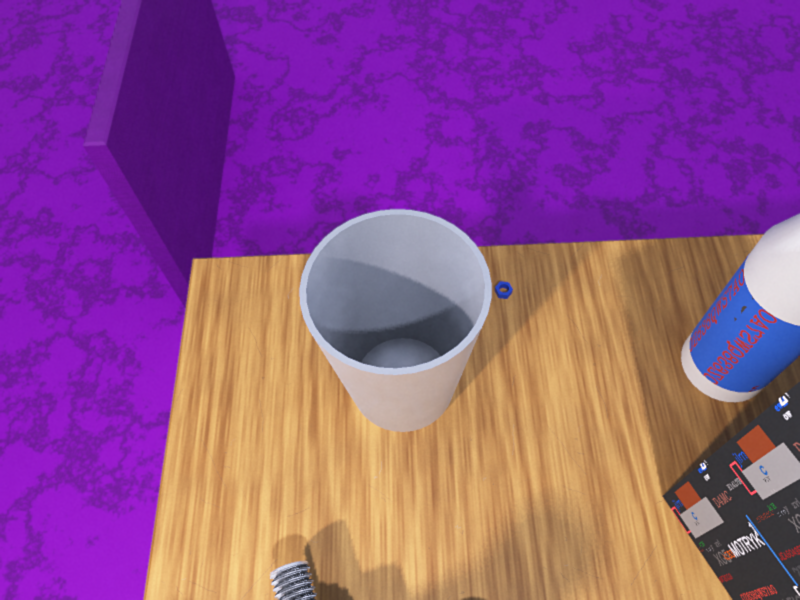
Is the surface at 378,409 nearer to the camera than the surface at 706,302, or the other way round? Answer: surface at 378,409
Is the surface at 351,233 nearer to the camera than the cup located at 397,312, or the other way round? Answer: surface at 351,233
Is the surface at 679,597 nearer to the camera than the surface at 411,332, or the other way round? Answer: surface at 679,597
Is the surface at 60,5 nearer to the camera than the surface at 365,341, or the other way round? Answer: surface at 365,341
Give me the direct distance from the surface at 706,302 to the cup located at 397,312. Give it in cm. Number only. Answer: 19.5
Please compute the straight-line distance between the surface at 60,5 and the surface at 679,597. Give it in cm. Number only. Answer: 227.8
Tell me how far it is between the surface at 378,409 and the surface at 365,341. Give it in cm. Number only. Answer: 6.2
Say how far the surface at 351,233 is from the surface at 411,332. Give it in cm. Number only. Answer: 9.9
